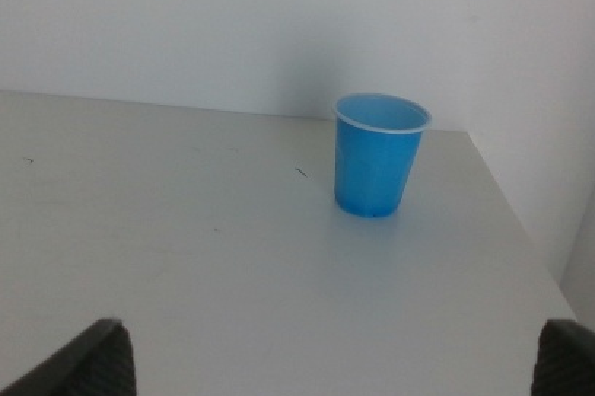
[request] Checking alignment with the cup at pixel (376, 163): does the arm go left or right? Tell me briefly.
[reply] Hmm, right.
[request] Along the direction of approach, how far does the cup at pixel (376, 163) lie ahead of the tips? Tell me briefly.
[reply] Close to 34.4 cm.
